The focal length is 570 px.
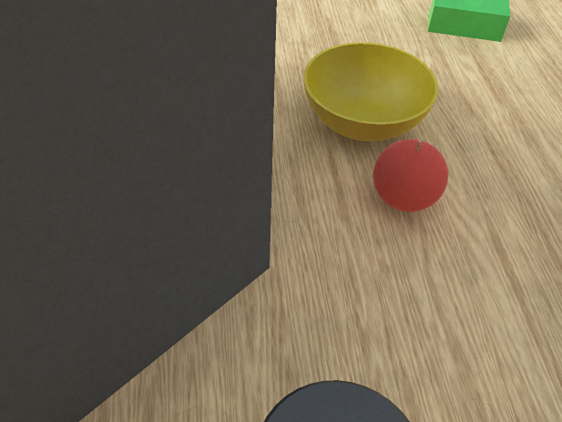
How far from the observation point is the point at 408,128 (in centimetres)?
52.7

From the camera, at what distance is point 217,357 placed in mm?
409

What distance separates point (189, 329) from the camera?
419mm

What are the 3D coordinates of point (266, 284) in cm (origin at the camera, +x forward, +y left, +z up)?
(45.1, 1.2, -5.8)

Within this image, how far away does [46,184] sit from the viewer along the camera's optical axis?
24.5 cm

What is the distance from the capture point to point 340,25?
2.299ft

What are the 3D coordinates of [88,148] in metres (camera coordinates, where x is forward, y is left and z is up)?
(0.251, 0.084, 0.027)

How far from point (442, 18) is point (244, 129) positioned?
449 millimetres

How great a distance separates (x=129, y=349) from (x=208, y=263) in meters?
0.075

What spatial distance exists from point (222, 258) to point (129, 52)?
0.613 ft

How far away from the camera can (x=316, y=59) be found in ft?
1.879

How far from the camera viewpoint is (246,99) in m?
0.315

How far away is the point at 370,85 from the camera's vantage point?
0.605 metres

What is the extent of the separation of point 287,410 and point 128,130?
150 mm

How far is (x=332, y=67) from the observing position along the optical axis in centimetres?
59.3

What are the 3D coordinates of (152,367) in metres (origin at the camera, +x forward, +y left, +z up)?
(0.402, 0.091, -0.110)

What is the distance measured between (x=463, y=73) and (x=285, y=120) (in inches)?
8.60
